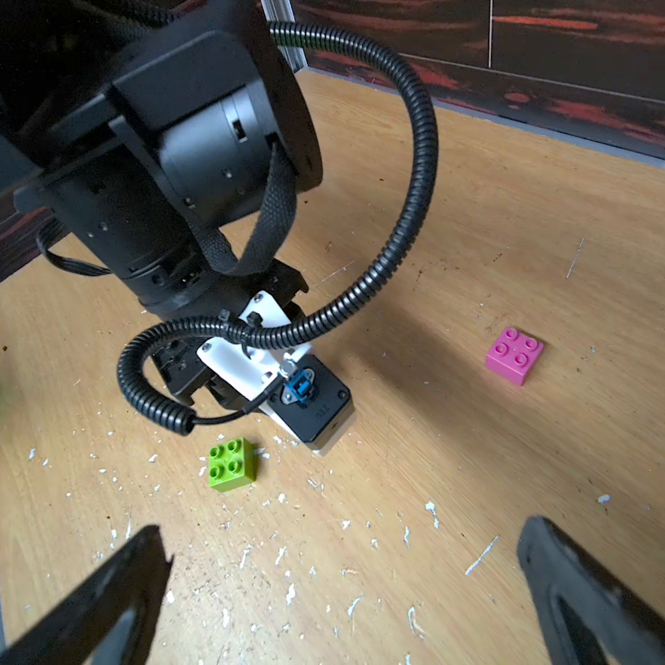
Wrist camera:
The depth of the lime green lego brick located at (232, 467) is 30.5cm.
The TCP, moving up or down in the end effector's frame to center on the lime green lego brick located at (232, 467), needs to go 14.3cm down.
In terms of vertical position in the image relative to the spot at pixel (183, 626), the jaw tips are further up.
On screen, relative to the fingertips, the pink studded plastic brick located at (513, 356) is higher.
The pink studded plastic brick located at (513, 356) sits 24.2cm from the gripper's fingertips.
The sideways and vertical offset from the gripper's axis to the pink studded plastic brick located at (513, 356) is 13.8cm to the right and 6.0cm down.
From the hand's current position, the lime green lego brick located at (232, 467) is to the left.
